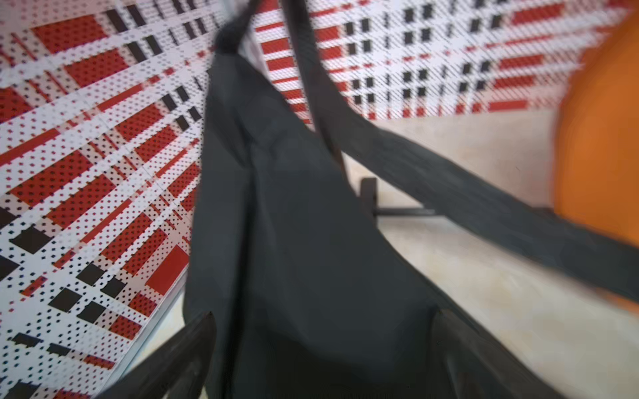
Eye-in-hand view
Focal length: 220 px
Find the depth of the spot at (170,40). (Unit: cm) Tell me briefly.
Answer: Close to 35.6 cm.
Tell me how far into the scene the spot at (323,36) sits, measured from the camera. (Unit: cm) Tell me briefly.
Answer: 46.1 cm.
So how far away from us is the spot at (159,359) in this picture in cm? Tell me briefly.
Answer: 6.8 cm, roughly.
